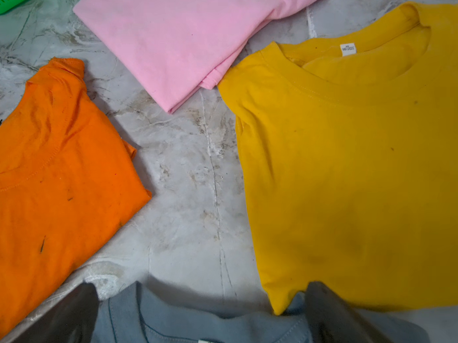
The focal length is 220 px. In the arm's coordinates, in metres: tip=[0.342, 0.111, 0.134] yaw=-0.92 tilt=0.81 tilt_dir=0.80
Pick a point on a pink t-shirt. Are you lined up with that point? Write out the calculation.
Pink t-shirt: at (177, 22)
Spot straight below the gripper: (224, 270)
Gap right in the image ≈ -0.049 m
Gap up in the image ≈ 0.265 m
Image right, in the arm's axes = (cos(yaw), sin(yaw)) = (cos(-0.92), sin(-0.92)) = (0.606, -0.796)
Image up, in the arm's axes = (-sin(yaw), cos(yaw)) = (0.796, 0.606)
Move = gap right · image right + gap up · image up = -0.049 · (0.606, -0.796) + 0.265 · (0.796, 0.606) = (0.181, 0.200) m
Target = tip + move = (0.342, 0.111) + (0.181, 0.200) = (0.523, 0.311) m
Distance to move = √(0.181² + 0.200²) = 0.270 m
Lined up (within 0.02 m)? 0.270 ≥ 0.02, so no
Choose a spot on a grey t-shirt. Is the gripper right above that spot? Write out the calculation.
Grey t-shirt: at (146, 332)
Spot straight below the gripper: (224, 270)
Gap right in the image ≈ -0.064 m
Gap up in the image ≈ -0.043 m
Image right, in the arm's axes = (cos(yaw), sin(yaw)) = (cos(-0.92), sin(-0.92)) = (0.606, -0.796)
Image up, in the arm's axes = (-sin(yaw), cos(yaw)) = (0.796, 0.606)
Move = gap right · image right + gap up · image up = -0.064 · (0.606, -0.796) + (-0.043) · (0.796, 0.606) = (-0.073, 0.025) m
Target = tip + move = (0.342, 0.111) + (-0.073, 0.025) = (0.269, 0.136) m
Distance to move = √((-0.073)² + 0.025²) = 0.077 m
Lined up (within 0.02 m)? 0.077 ≥ 0.02, so no
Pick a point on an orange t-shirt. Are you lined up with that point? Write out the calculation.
Orange t-shirt: at (23, 196)
Spot straight below the gripper: (224, 270)
Gap right in the image ≈ -0.220 m
Gap up in the image ≈ 0.068 m
Image right, in the arm's axes = (cos(yaw), sin(yaw)) = (cos(-0.92), sin(-0.92)) = (0.606, -0.796)
Image up, in the arm's axes = (-sin(yaw), cos(yaw)) = (0.796, 0.606)
Move = gap right · image right + gap up · image up = -0.220 · (0.606, -0.796) + 0.068 · (0.796, 0.606) = (-0.079, 0.216) m
Target = tip + move = (0.342, 0.111) + (-0.079, 0.216) = (0.263, 0.327) m
Distance to move = √((-0.079)² + 0.216²) = 0.230 m
Lined up (within 0.02 m)? 0.230 ≥ 0.02, so no
